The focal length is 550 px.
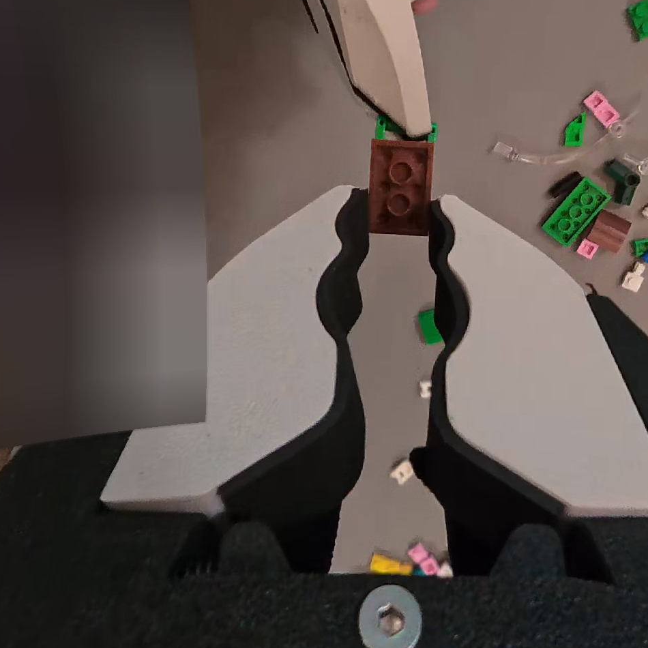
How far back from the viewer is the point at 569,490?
6.4 centimetres

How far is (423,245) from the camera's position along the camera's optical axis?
277mm

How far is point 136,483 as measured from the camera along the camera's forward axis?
71mm

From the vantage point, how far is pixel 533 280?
0.305 feet

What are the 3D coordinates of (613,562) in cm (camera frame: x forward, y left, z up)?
(5.8, -3.1, -2.4)

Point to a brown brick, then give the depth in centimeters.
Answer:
[401,187], 13.8 centimeters

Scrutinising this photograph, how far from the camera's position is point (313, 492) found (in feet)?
0.246

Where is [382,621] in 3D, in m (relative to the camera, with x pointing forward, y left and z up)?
(0.056, -0.006, -0.027)

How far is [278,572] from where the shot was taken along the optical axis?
0.200 feet

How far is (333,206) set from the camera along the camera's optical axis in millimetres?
116

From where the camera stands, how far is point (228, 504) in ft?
0.224
